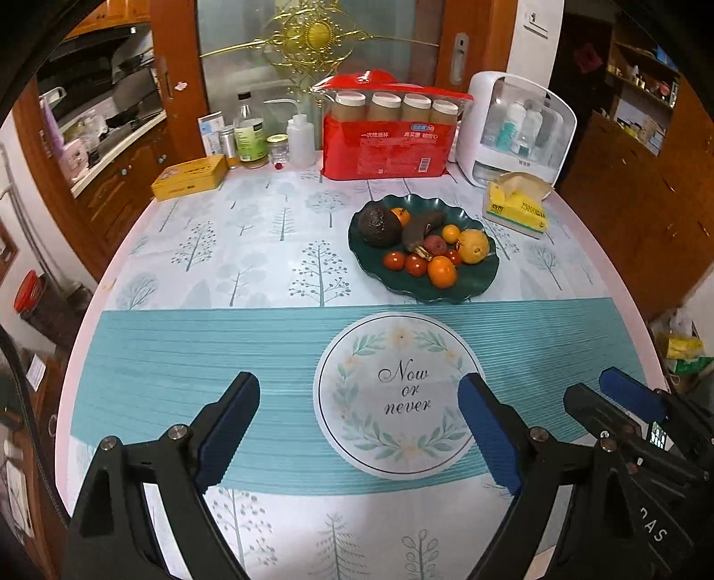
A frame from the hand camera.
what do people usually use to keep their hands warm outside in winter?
gloves or mittens

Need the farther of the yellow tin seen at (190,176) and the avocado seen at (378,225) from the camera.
yellow tin

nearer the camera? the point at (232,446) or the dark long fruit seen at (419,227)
point at (232,446)

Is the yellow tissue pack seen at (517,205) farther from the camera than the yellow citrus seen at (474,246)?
Yes.

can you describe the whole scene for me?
a table with a tree-patterned cloth and a teal band across it sits in a home, with a plate of fruit and veg and some bottles and packages toward the back. black gripper arms reach in from the bottom of the view. behind the table there are wooden doors with glass, plus a kitchen counter off to the left.

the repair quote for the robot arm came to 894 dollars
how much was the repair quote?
894 dollars

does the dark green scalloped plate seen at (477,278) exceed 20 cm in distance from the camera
Yes.

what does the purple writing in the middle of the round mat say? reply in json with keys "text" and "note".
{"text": "now or never", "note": "the writing is black or dark grey, not purple"}

